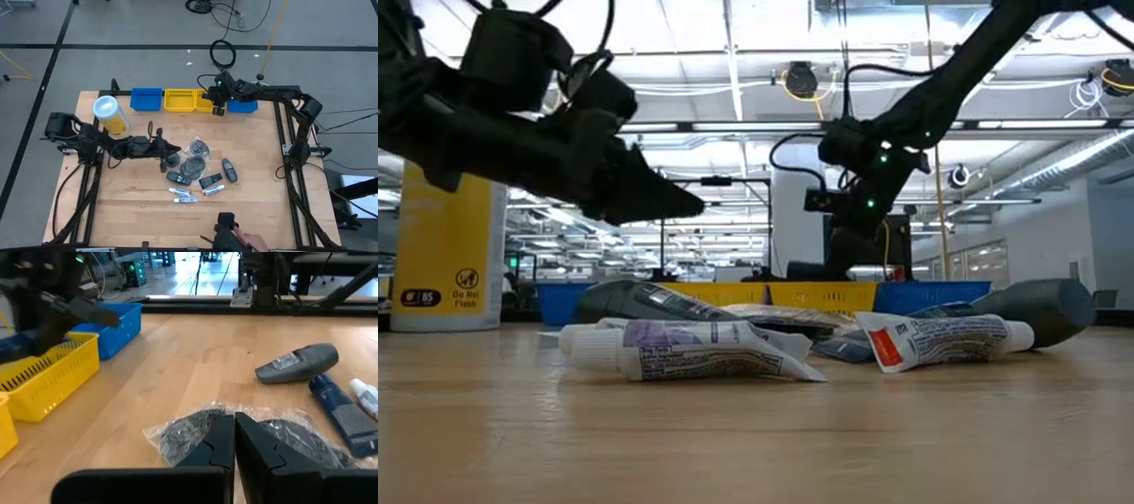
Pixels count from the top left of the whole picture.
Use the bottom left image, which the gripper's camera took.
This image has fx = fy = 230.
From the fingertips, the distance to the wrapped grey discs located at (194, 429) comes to 0.139m.
